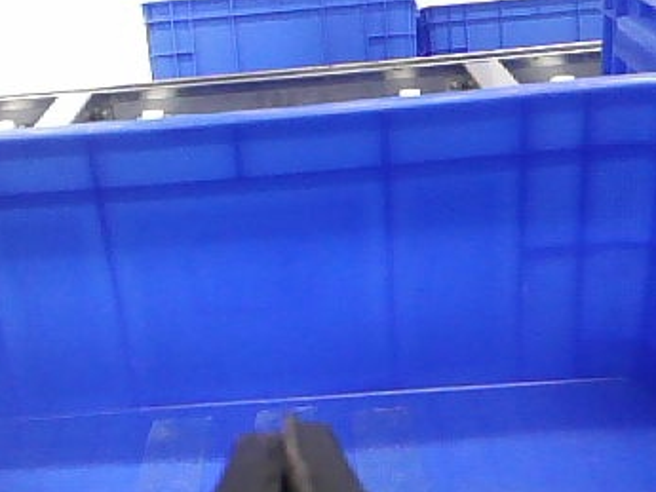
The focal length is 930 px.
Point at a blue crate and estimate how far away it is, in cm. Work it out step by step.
Position in the image: (312, 27)
Opposite edges: (150, 41), (415, 17)
Size in the image = sqrt((415 - 150)**2 + (41 - 17)**2) = 266 px
Real size ~ 41.8 cm
Depth = focal length * real size / size in the image = 930 * 41.8 / 266 = 146.1 cm
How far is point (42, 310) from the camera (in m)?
0.478
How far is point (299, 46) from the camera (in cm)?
148.0
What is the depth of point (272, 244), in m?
0.461
